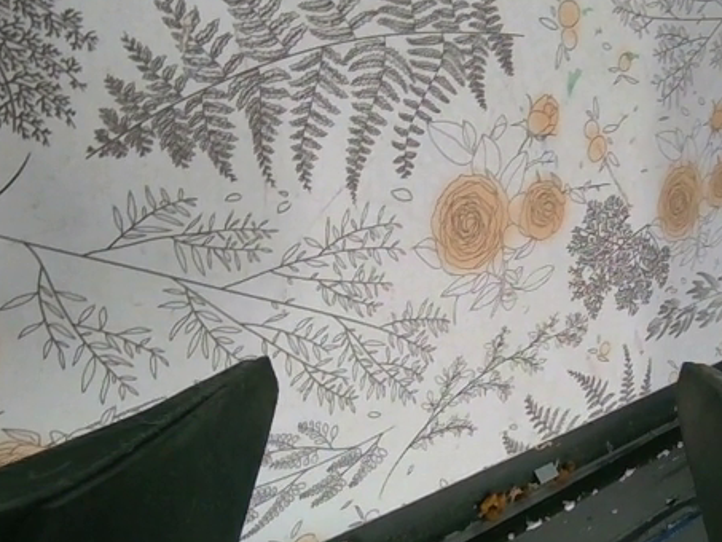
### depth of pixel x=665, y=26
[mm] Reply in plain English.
The distance between the lens and pixel x=665, y=26 is 313 mm.

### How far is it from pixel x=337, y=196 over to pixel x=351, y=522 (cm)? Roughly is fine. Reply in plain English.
The Euclidean distance from pixel x=337, y=196 to pixel x=351, y=522 measures 13 cm.

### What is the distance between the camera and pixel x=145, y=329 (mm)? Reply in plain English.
Pixel x=145, y=329 is at a depth of 215 mm.

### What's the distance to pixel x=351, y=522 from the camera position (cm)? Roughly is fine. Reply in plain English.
Relative to the camera, pixel x=351, y=522 sits at a depth of 27 cm.

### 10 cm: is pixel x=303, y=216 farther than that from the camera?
yes

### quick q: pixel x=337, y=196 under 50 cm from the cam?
yes

